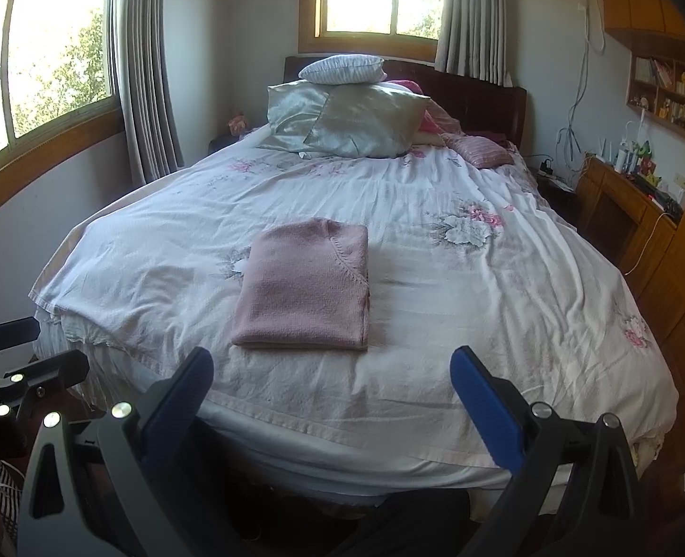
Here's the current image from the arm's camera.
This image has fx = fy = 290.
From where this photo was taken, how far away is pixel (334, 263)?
0.50 m
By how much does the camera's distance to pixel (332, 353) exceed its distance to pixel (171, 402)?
0.35 m
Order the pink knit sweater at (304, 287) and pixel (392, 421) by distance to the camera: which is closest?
pixel (392, 421)
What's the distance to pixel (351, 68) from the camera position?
1.00 m
